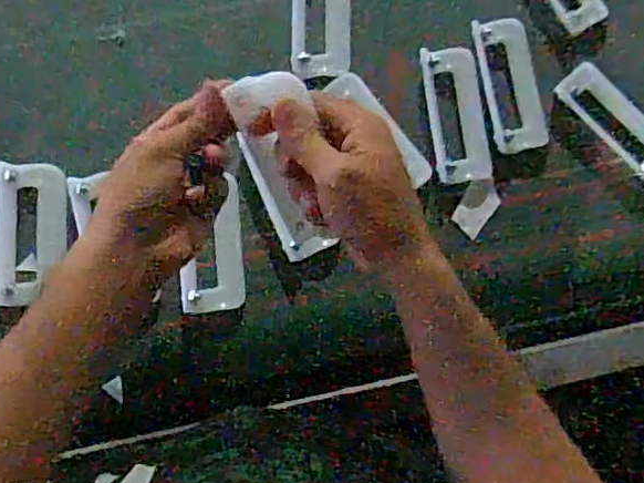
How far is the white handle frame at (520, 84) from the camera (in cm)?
60.1
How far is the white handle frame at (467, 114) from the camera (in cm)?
59.7
